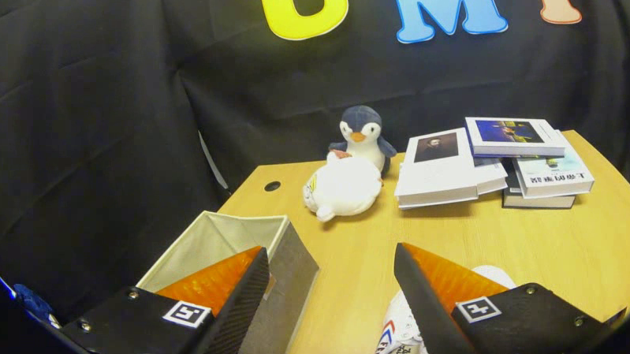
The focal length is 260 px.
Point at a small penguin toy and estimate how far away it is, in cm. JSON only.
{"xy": [363, 143], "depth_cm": 62.8}
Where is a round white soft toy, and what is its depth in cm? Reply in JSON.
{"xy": [342, 187], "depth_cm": 54.2}
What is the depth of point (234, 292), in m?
0.088
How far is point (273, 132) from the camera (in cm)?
98.4
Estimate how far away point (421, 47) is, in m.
0.691
